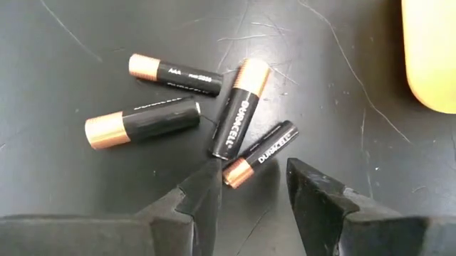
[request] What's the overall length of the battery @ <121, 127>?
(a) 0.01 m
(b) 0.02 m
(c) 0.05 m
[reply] (c) 0.05 m
